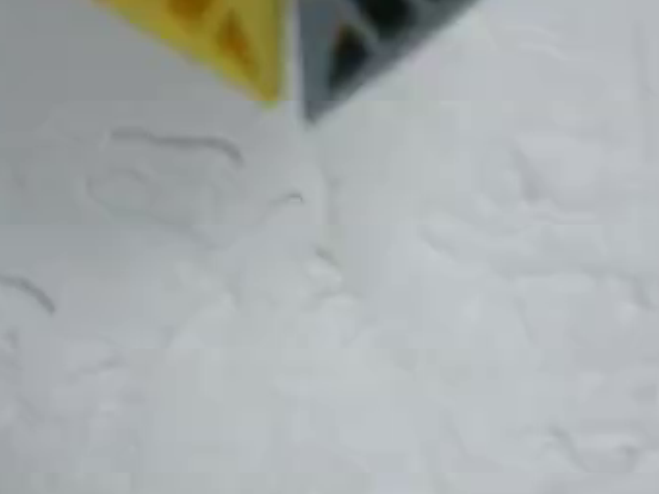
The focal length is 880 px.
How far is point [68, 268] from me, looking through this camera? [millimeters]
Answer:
Approximately 145 mm.
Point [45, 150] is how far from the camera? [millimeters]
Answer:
Approximately 142 mm.
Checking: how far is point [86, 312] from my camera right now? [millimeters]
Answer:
Approximately 146 mm.
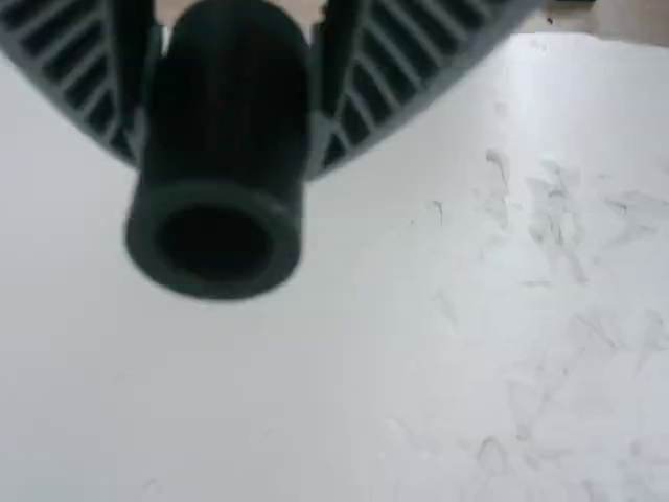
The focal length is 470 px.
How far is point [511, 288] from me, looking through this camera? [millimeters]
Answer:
Approximately 251 mm.
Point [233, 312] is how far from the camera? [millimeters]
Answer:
Approximately 259 mm.
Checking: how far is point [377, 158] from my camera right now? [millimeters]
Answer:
Approximately 233 mm.
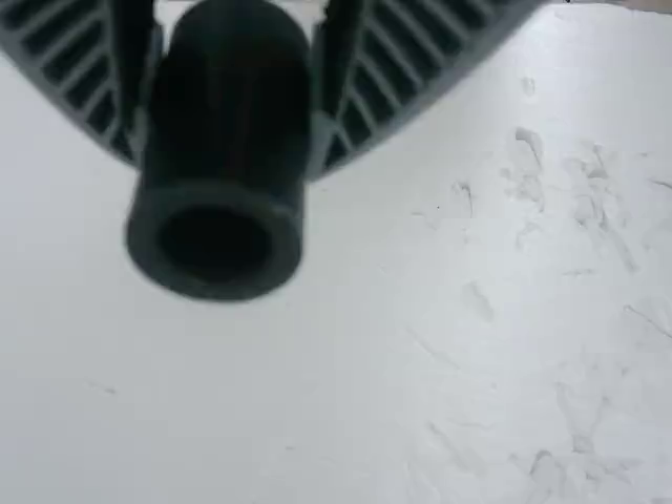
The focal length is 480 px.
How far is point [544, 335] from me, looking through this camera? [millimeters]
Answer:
Approximately 229 mm.
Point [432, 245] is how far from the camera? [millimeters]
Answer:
Approximately 215 mm.
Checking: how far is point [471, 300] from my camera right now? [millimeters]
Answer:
Approximately 224 mm.
